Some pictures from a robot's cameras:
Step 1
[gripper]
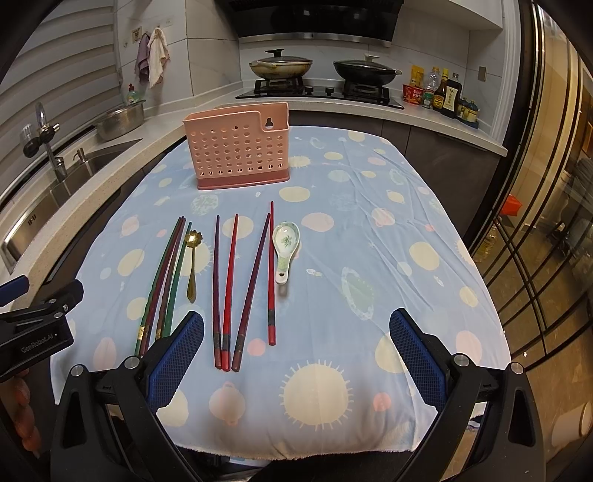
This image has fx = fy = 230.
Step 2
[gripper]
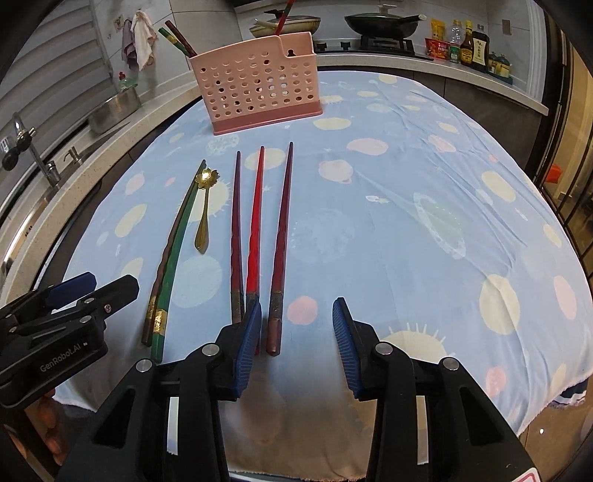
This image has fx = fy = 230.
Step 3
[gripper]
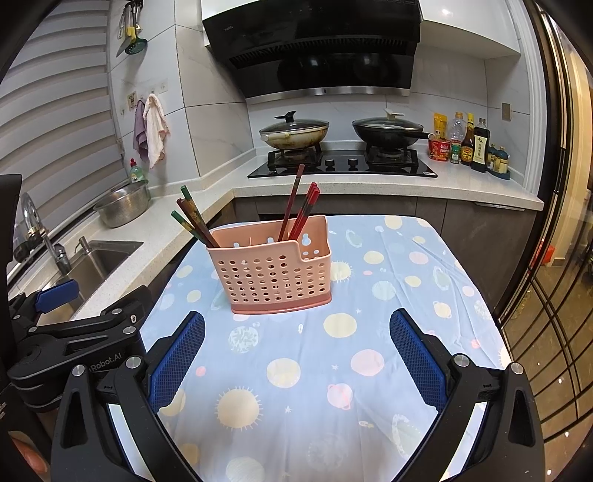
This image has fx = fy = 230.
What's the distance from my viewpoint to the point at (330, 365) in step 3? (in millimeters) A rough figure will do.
302
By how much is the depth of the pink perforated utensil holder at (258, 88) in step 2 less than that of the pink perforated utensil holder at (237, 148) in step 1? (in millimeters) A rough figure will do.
92
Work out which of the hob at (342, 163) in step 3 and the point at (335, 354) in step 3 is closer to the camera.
point at (335, 354) in step 3
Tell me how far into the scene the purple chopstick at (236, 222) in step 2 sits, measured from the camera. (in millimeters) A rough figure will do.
192
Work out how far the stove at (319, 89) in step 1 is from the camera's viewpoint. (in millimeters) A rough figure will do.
939
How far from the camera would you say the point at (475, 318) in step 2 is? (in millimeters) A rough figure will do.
112
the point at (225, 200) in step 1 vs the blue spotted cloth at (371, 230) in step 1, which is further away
point at (225, 200) in step 1
